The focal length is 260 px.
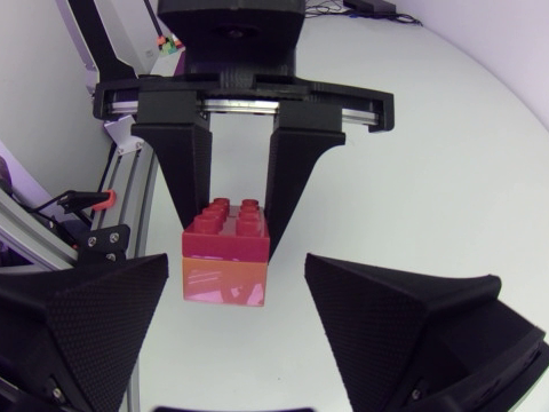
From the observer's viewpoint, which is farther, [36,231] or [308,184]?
[308,184]

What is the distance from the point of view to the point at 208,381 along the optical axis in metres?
0.216

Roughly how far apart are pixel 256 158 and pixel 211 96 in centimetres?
26.6

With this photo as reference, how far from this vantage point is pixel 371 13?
717 mm

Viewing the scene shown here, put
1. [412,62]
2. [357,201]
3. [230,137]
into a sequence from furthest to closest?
1. [412,62]
2. [230,137]
3. [357,201]

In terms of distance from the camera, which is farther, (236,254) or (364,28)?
(364,28)

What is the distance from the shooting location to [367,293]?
0.070 m

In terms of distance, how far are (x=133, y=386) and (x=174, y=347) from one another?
7.1cm

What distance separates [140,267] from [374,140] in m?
0.371

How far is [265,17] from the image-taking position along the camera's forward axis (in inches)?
2.34

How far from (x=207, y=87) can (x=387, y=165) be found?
30.3cm

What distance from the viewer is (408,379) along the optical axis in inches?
1.74

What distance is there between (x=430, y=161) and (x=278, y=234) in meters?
0.317

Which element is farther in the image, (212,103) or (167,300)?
(167,300)

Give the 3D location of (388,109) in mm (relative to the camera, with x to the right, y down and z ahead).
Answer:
(61, -49, 122)

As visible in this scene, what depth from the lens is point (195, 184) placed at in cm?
11.6

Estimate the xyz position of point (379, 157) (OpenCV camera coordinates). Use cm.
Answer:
(15.2, -6.8, 35.1)

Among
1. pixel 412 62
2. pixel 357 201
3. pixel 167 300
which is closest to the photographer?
pixel 167 300

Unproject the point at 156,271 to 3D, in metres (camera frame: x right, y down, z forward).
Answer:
(-0.051, 0.030, 0.103)

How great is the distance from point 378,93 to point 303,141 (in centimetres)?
5.3

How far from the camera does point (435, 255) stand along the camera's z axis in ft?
0.846

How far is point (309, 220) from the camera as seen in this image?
311 millimetres

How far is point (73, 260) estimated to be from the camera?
0.664ft
